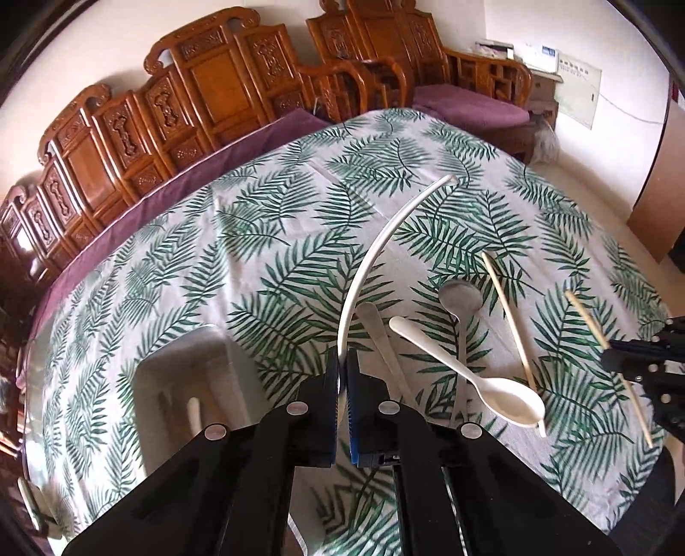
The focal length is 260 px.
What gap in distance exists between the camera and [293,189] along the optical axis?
0.380 m

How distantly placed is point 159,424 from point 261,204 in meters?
0.325

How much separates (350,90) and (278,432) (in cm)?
82.9

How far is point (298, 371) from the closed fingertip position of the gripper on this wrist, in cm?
10.5

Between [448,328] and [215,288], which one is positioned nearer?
[448,328]

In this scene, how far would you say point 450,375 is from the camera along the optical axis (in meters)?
0.195

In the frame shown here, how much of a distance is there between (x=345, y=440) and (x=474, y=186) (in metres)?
0.351

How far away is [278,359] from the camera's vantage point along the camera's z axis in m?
0.231

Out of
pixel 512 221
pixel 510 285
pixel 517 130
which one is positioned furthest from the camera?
pixel 517 130

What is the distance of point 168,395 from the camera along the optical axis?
0.696 feet

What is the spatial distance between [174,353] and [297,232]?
20.2 cm

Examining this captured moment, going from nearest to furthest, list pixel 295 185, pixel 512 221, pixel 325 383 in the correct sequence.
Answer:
pixel 325 383, pixel 512 221, pixel 295 185

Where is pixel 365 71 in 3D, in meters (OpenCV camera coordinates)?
(0.058, -0.549, 0.487)

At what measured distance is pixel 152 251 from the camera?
382 millimetres

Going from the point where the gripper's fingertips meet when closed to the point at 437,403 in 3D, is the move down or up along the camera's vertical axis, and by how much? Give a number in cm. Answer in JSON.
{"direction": "down", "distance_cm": 5.4}

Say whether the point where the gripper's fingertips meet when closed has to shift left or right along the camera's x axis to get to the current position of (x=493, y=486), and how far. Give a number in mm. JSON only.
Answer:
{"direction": "right", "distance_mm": 38}

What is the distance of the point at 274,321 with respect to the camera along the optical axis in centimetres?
25.5

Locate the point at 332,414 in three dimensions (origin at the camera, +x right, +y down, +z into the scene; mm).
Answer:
(-3, 41, 80)

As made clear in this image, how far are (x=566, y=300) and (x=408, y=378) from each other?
193 millimetres

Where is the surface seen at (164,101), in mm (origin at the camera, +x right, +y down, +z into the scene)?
(-729, -781, 677)

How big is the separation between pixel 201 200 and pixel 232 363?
1.266 feet

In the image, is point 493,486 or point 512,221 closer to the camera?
point 493,486

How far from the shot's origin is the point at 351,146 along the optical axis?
0.433 m

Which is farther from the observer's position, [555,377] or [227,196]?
[227,196]

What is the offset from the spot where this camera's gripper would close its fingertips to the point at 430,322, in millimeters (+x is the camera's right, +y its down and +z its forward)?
(79, -7, 94)

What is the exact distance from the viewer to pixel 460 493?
0.050 m

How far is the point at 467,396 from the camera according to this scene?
0.598ft
